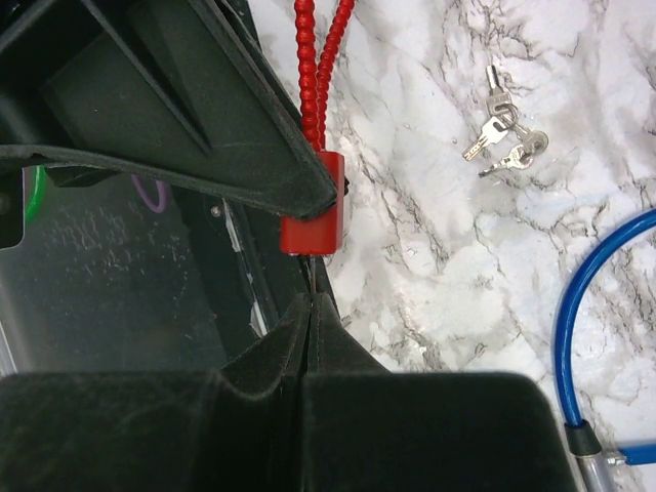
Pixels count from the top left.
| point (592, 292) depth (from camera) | 12.9 inches |
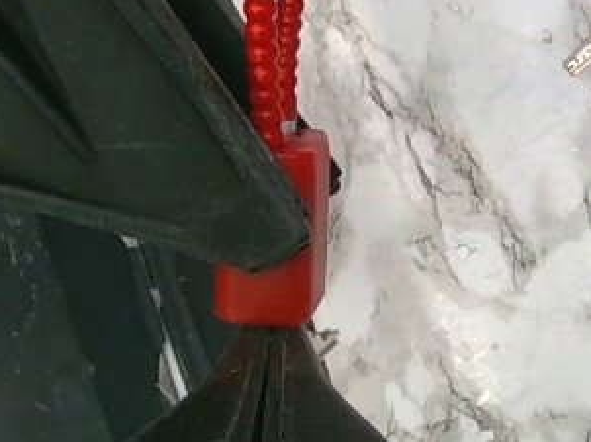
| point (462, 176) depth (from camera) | 14.4 inches |
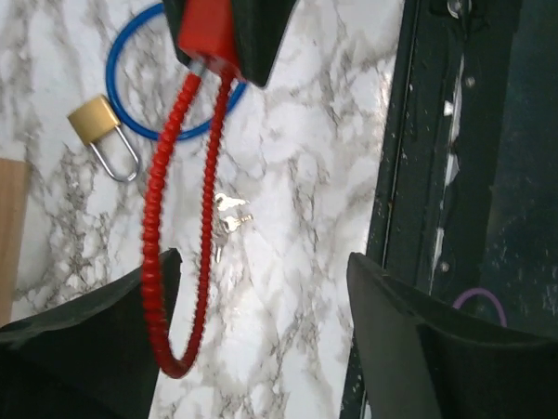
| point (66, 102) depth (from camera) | 19.2 inches |
